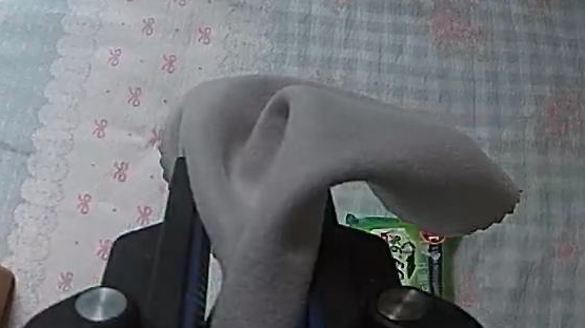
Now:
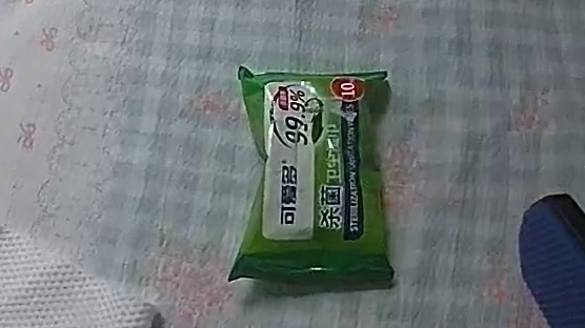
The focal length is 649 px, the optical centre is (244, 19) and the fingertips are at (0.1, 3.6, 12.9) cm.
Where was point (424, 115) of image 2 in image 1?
[488, 248]
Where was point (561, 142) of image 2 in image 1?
out of view
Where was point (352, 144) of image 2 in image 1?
[437, 277]
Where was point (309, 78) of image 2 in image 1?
[404, 225]
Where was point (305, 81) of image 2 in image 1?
[401, 228]
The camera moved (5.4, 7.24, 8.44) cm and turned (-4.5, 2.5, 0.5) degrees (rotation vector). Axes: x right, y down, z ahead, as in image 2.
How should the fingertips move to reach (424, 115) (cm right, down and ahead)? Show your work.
In image 1: (488, 248)
Lens distortion: too large to triangulate
Depth ≈ 33.6 cm
Right of the camera ≈ 9.7 cm
Down from the camera ≈ 5.1 cm
From the fingertips = (right, down, depth) - fingertips = (9.7, 5.1, 33.6) - (0.1, 3.6, 12.9) = (9.6, 1.5, 20.7) cm
Between the fingers? no
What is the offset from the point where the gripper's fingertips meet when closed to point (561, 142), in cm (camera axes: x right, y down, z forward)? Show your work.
In image 1: out of view, so can't triangulate
Depth ≈ 31.8 cm
Right of the camera ≈ 17.2 cm
Down from the camera ≈ 6.7 cm
From the fingertips = (right, down, depth) - fingertips = (17.2, 6.7, 31.8) - (0.1, 3.6, 12.9) = (17.1, 3.1, 18.9) cm
Between the fingers? no
